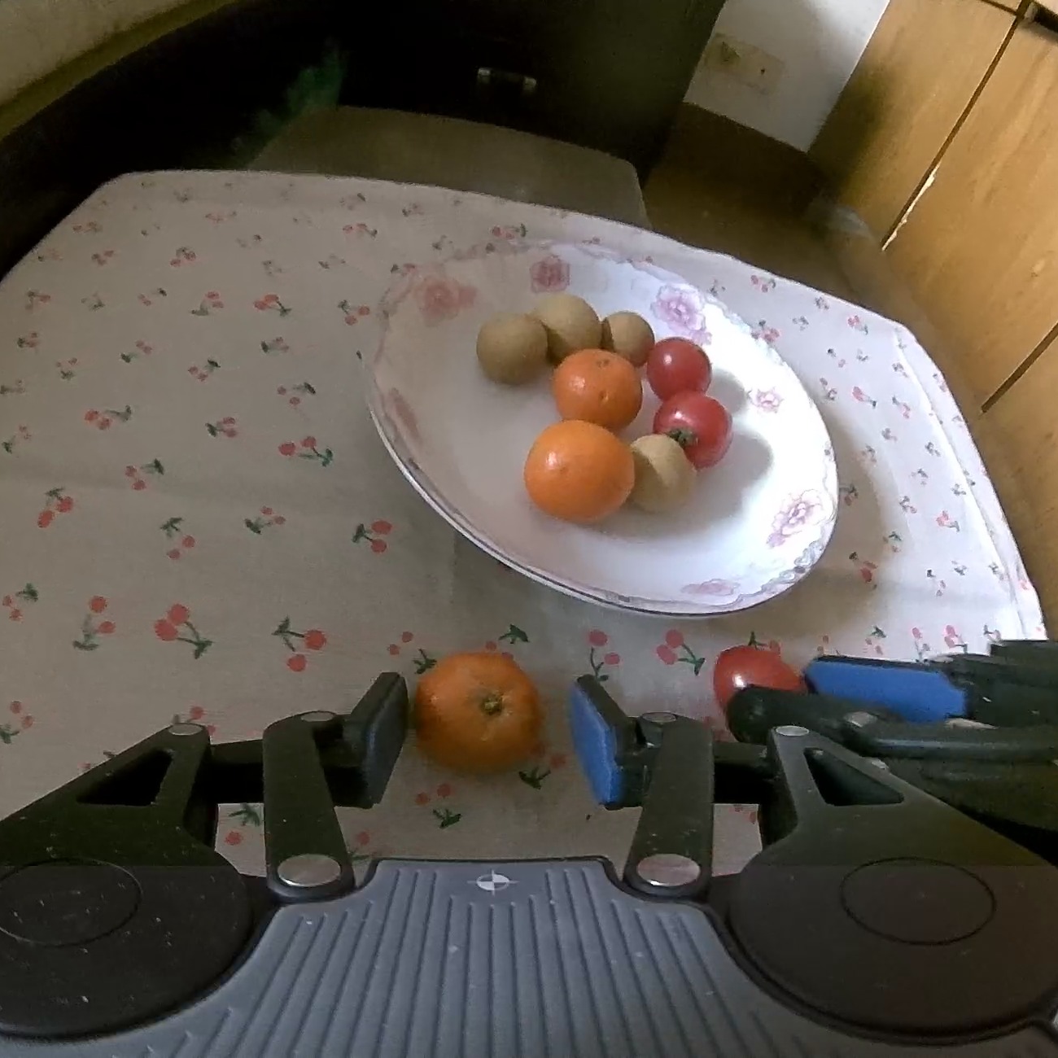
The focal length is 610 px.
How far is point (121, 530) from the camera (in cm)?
17.2
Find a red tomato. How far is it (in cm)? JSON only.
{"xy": [695, 420], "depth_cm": 20.8}
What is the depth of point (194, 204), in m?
0.272
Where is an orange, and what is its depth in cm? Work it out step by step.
Location: (577, 465)
Edge pixels: (532, 448), (628, 496)
Apparent size = √((628 − 532)² + (496 − 448)²) = 107 px
Actual size ≈ 3.4 cm
Depth = focal length × actual size ÷ apparent size = 610 × 3.4 ÷ 107 = 19.4 cm
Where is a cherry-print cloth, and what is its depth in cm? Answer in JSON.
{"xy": [134, 509], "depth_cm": 17.7}
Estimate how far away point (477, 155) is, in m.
0.369
